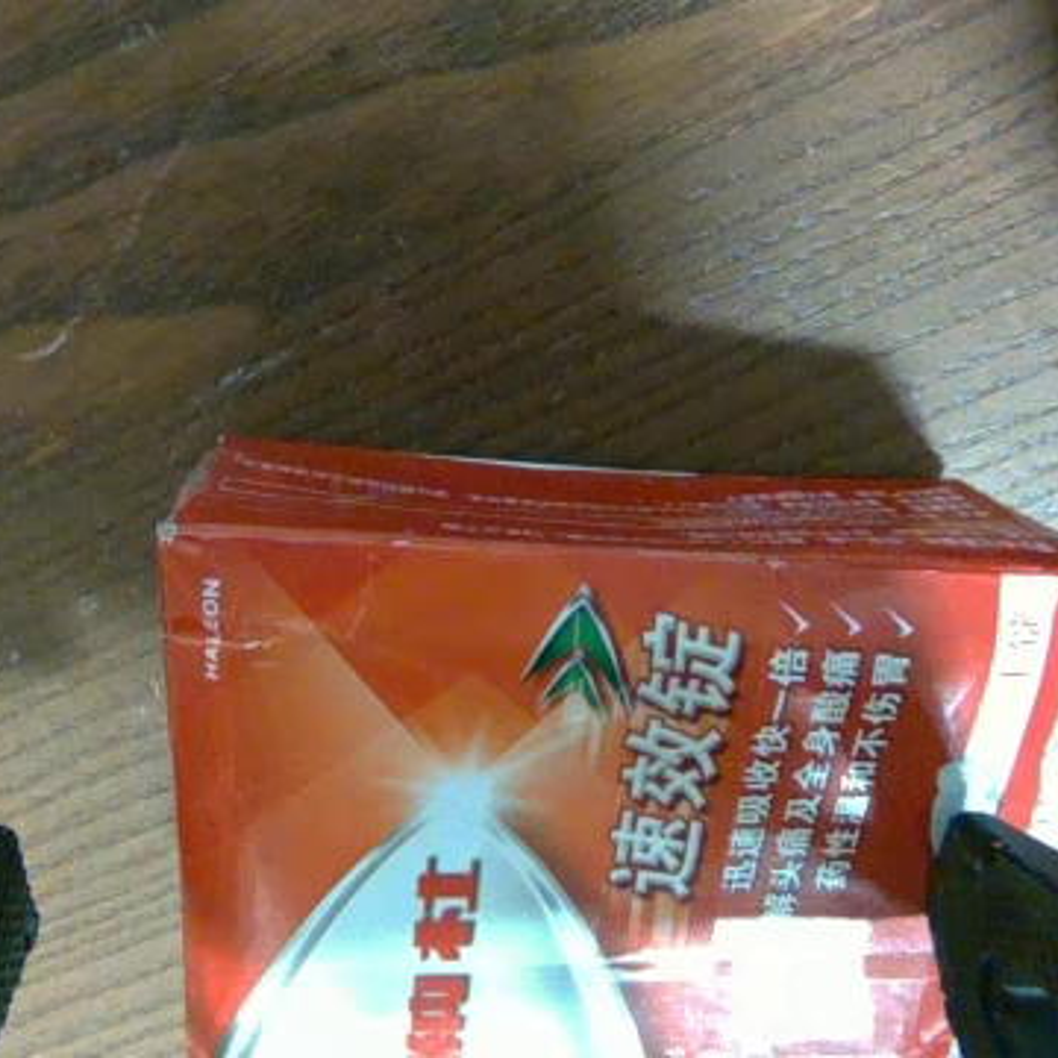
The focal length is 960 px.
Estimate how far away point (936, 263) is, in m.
0.11
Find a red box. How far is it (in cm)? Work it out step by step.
Position in the image: (583, 703)
Opposite edges: (174, 749), (1044, 749)
Apparent size = 1044 − 174 = 870 px
Physical size ≈ 8.0 cm
Depth = focal length × physical size ÷ apparent size = 960 × 8.0 ÷ 870 = 8.8 cm
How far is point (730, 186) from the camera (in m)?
0.11
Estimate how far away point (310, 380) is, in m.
0.11
